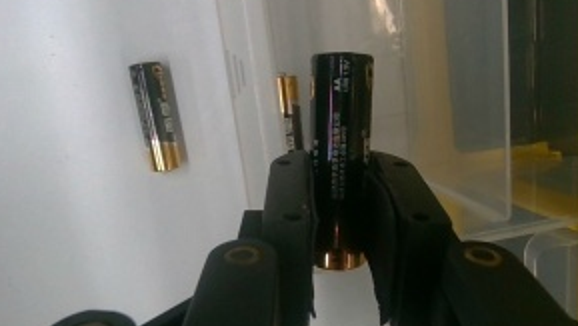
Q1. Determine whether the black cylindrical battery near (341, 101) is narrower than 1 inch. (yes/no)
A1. yes

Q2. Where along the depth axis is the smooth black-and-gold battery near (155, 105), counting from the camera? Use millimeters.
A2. Depth: 193 millimeters.

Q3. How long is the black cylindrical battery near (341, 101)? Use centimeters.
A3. around 5 centimeters

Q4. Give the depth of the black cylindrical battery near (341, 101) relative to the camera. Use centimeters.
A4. It's about 10 centimeters away.

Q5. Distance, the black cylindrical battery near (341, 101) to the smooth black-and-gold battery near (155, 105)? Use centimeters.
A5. Around 12 centimeters.

